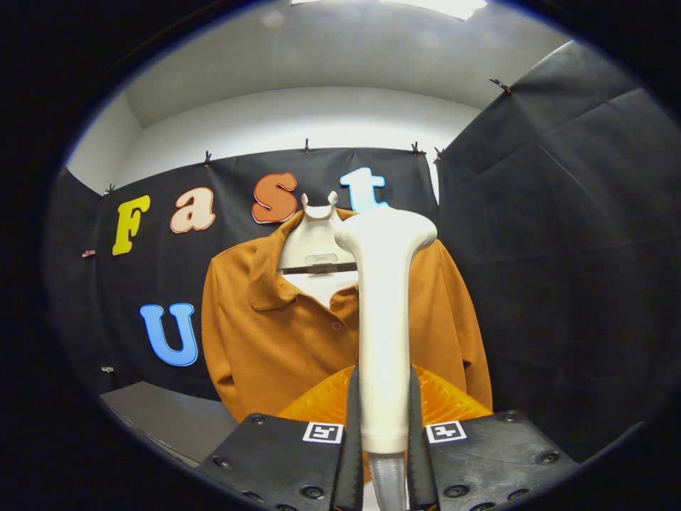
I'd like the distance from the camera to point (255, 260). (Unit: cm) 33.1 cm
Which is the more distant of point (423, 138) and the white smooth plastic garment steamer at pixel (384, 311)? point (423, 138)
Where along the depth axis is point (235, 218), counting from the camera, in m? 0.903 m
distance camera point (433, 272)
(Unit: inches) 13.2 in
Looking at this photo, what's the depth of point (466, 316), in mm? 316 mm
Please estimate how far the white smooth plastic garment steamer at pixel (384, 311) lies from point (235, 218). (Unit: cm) 93.3 cm
